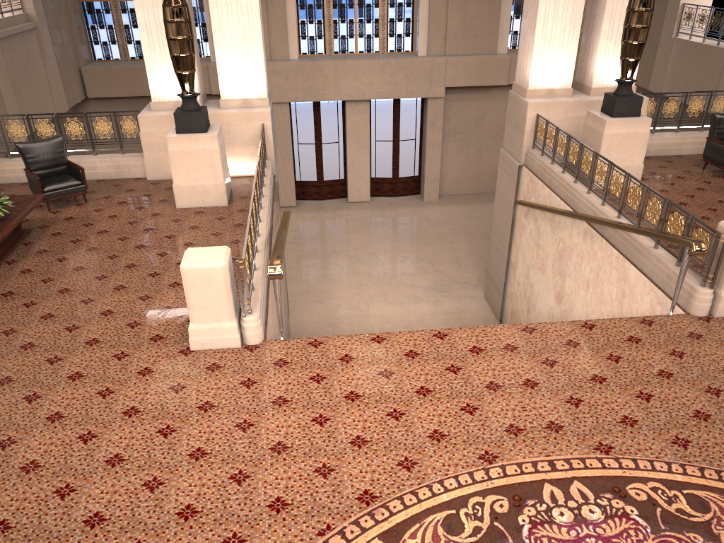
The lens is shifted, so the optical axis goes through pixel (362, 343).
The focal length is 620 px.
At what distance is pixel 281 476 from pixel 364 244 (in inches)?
442

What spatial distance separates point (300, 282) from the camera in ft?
43.4

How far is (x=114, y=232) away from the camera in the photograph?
309 inches

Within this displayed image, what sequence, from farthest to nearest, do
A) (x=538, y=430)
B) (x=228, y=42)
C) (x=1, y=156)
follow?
(x=1, y=156), (x=228, y=42), (x=538, y=430)

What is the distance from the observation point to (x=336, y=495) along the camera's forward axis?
4.03 meters

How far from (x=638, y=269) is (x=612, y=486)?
350cm

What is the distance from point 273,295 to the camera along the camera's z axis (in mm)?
7073

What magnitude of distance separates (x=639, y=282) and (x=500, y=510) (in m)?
3.94

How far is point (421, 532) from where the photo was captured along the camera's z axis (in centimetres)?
377

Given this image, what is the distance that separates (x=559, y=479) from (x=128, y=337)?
3.91 metres

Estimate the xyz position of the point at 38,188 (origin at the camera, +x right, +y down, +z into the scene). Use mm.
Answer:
(-4328, -2068, 8335)

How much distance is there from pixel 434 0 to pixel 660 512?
47.5ft

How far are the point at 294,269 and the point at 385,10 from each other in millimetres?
7211

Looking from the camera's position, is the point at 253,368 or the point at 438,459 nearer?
the point at 438,459

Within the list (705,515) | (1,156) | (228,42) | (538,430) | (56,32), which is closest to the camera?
(705,515)

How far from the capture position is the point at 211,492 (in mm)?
4063

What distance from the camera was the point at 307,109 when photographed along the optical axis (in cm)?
1615

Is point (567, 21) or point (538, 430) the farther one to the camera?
point (567, 21)

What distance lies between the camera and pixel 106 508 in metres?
3.95

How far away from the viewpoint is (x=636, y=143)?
875cm

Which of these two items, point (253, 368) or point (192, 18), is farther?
point (192, 18)

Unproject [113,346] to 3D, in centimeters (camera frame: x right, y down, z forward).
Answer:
(-223, 3, 558)

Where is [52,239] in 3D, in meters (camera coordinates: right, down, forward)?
(-3.82, -1.28, 7.70)
